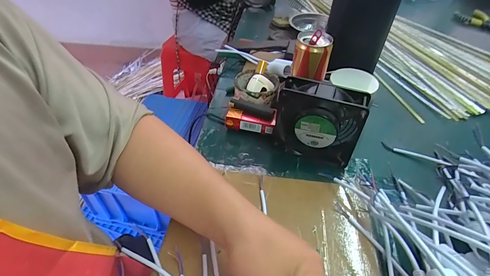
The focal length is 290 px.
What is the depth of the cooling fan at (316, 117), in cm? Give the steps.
Opposite edges: (274, 106), (361, 132)
Actual span: about 13.8 cm
Span in pixels = sqrt((361 - 274)^2 + (132 - 106)^2) = 91 px
Depth = focal length * actual span / span in pixels = 290 * 13.8 / 91 = 44.0 cm
